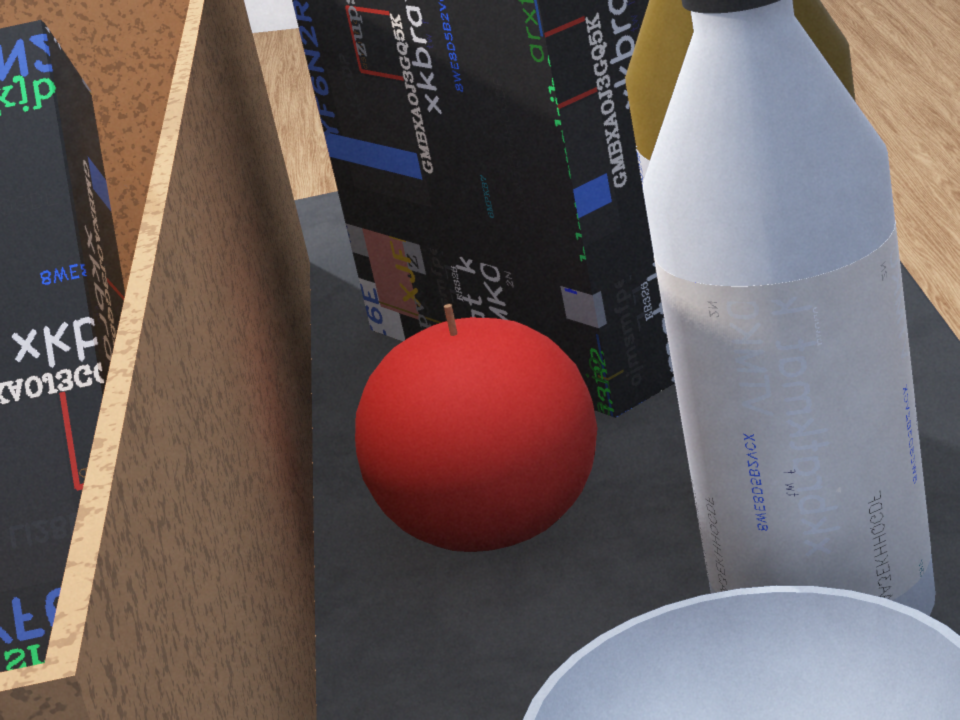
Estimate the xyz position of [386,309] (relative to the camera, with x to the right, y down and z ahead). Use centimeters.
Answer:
(-3.9, -2.1, 79.7)

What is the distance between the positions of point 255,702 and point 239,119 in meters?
0.31

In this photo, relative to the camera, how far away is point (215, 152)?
61.6cm

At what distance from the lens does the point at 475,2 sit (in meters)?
0.66

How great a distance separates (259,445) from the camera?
568mm

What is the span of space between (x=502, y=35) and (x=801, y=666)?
0.837 feet

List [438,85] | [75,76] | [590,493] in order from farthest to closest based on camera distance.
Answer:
1. [438,85]
2. [590,493]
3. [75,76]

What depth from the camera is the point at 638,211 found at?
0.68 meters

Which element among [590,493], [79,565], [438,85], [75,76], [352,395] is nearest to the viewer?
[79,565]

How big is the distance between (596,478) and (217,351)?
7.32 inches

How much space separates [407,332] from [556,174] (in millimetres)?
149

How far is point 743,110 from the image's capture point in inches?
18.99

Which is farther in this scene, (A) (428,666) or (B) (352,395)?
(B) (352,395)

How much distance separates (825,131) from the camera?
0.48 metres

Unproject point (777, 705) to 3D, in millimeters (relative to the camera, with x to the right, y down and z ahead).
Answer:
(80, 93, 510)

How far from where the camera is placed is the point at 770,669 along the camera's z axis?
0.51 meters

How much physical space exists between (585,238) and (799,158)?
0.635 ft

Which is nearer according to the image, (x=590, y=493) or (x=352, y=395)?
(x=590, y=493)

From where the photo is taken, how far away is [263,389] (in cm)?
60.8

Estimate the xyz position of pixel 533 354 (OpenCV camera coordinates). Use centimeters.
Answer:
(1.7, -0.2, 60.6)

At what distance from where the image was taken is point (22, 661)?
19.65 inches

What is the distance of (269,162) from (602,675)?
36.3cm

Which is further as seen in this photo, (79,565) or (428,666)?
(428,666)
